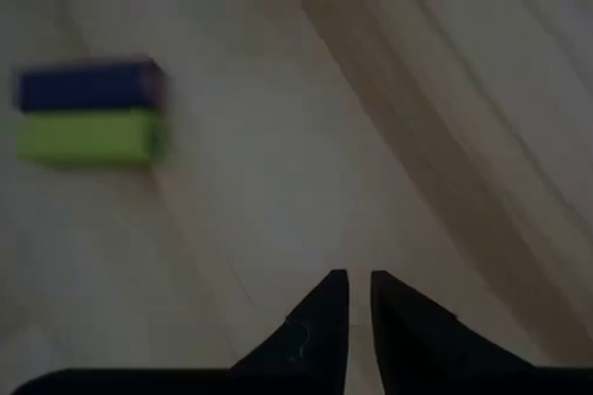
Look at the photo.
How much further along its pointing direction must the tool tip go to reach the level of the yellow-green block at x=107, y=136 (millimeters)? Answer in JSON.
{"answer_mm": 98}
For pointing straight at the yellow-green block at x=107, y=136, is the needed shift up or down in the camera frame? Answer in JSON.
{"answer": "up"}
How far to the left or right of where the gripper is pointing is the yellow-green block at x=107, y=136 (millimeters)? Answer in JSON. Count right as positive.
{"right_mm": -119}
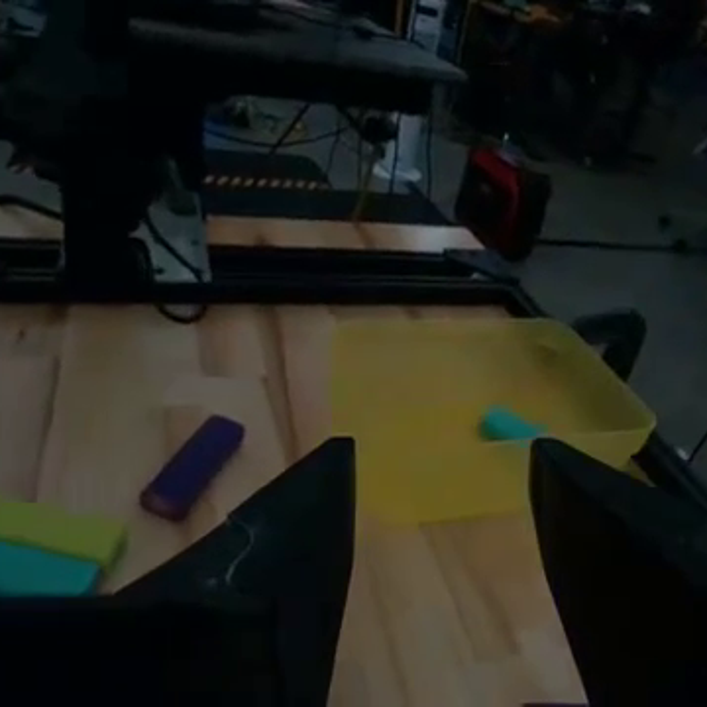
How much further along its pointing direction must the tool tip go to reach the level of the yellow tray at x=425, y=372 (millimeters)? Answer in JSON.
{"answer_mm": 332}
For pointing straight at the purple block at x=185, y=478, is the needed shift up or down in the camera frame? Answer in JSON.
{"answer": "down"}
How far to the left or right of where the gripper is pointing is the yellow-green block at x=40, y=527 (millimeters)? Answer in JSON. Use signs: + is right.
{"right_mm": -178}
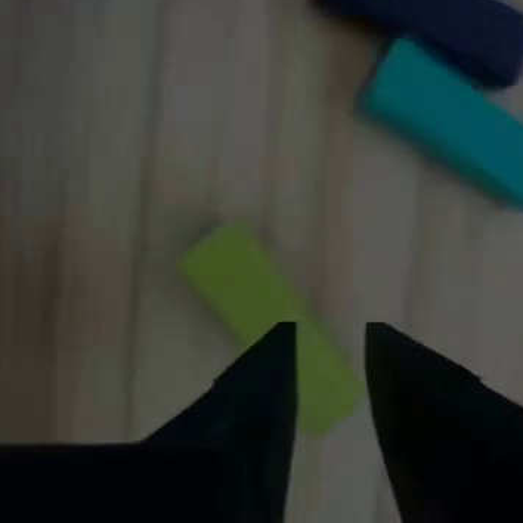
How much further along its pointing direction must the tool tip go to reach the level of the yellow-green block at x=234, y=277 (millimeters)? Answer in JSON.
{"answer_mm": 40}
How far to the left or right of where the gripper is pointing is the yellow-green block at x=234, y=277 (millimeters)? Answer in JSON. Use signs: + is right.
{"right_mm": -26}
